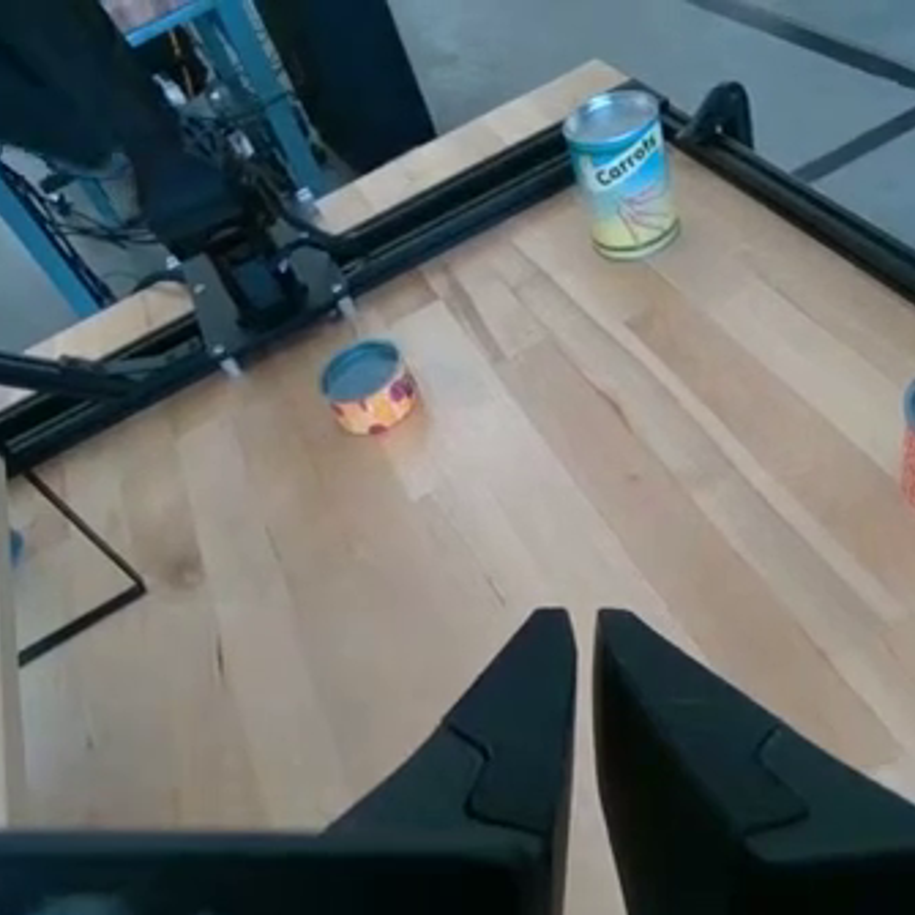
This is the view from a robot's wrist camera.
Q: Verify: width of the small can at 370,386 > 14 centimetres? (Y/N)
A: N
